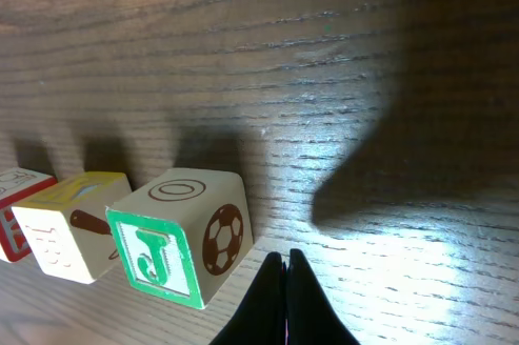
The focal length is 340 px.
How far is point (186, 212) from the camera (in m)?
0.090
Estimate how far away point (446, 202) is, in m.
0.085
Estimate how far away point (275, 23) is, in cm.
8.6
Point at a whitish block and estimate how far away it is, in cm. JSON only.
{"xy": [180, 220], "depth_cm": 8.8}
